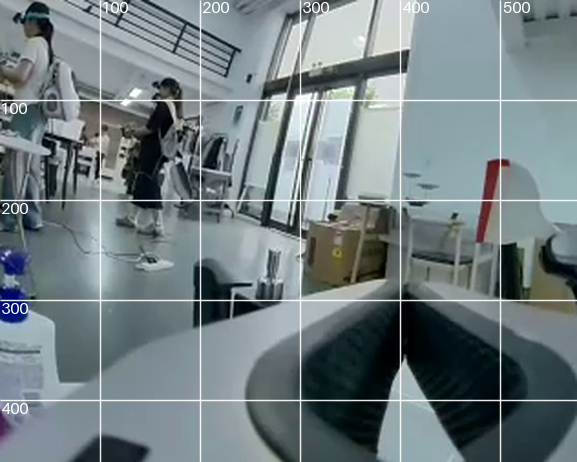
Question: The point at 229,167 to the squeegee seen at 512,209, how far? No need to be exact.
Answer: About 5.2 m

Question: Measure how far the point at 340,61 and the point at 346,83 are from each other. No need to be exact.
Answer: About 0.5 m

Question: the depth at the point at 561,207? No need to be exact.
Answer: About 1.4 m

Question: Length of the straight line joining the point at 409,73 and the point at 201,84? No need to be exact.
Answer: About 4.6 m

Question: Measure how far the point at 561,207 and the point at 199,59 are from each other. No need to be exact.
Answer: About 6.6 m

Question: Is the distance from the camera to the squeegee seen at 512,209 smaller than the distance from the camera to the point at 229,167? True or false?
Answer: True

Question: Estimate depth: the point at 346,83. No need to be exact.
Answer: About 3.5 m

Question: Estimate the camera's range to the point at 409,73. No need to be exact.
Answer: About 2.4 m

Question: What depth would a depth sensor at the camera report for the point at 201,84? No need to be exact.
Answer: About 5.4 m

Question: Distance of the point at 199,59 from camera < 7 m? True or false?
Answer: True

